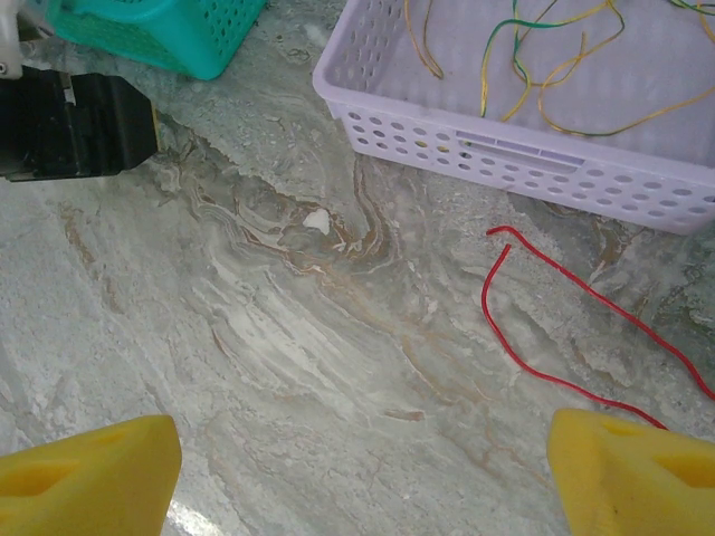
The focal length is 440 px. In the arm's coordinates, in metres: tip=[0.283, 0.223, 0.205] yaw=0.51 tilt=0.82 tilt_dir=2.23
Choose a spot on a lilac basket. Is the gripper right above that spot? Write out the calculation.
Lilac basket: at (504, 151)
Going straight down, the gripper lands at: (414, 435)
Error right in the image ~ 0.067 m
Error up in the image ~ 0.157 m
Image right, in the arm's axes = (cos(yaw), sin(yaw)) = (cos(0.51), sin(0.51)) = (0.873, 0.488)
Image up, in the arm's axes = (-sin(yaw), cos(yaw)) = (-0.488, 0.873)
Move = error right * image right + error up * image up = 0.067 * (0.873, 0.488) + 0.157 * (-0.488, 0.873) = (-0.018, 0.170) m
New position = tip + move = (0.283, 0.223) + (-0.018, 0.170) = (0.265, 0.393) m
Length of the move = sqrt((-0.018)**2 + 0.170**2) = 0.171 m
Lined up (within 0.02 m)? 0.171 >= 0.02, so no
